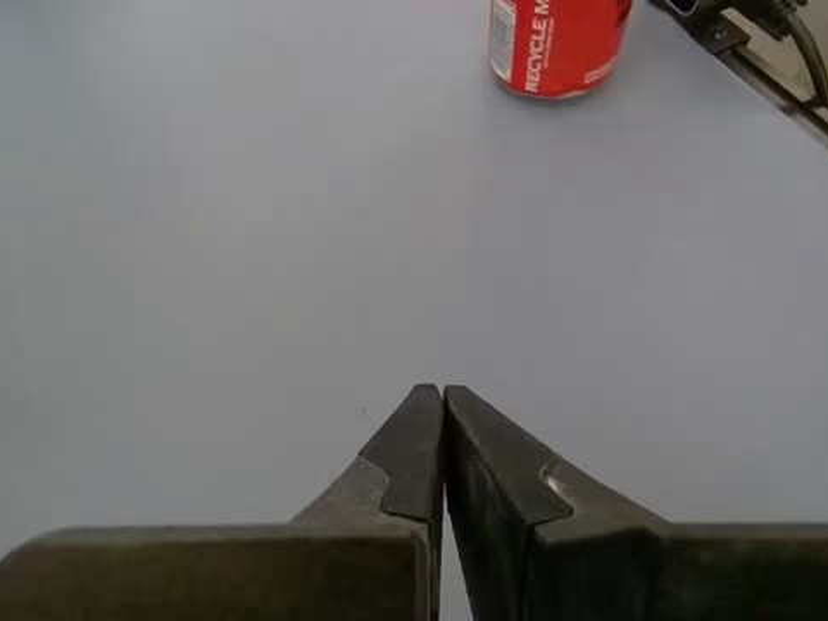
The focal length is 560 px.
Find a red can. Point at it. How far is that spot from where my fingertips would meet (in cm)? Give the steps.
Where the fingertips would meet: at (440, 413), depth ~ 11.0 cm
Red can: at (558, 37), depth ~ 25.1 cm
Forward = object depth - fingertip depth = 25.1 - 11.0 = 14.1 cm
Right of the fingertips ~ 6.7 cm
Down from the fingertips ~ -14.5 cm
Total distance = sqrt(forward**2 + right**2 + down**2) = sqrt(14.1**2 + 6.7**2 + (-14.5)**2) = 21.3 cm
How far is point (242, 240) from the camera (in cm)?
26.3
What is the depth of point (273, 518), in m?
0.20
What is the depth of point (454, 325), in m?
0.23
